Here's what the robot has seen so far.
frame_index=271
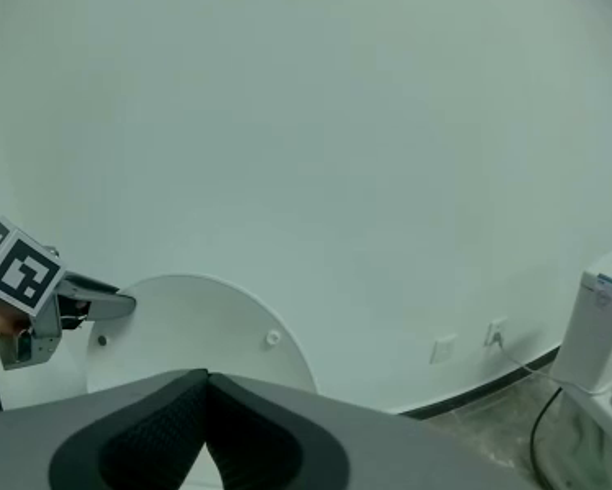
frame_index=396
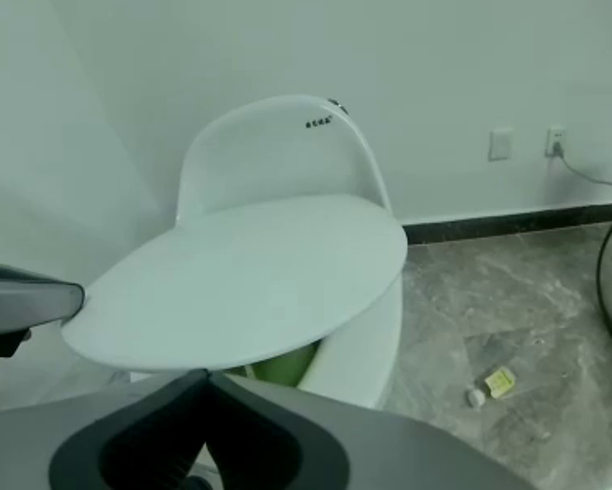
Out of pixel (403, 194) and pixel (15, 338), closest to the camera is pixel (15, 338).
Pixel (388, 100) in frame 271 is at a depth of 55.5 centimeters.
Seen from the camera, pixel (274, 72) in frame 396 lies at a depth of 61.7 centimeters.
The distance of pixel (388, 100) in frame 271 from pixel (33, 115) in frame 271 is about 92.3 centimeters.
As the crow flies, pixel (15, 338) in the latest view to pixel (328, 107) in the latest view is 51.9 centimeters.
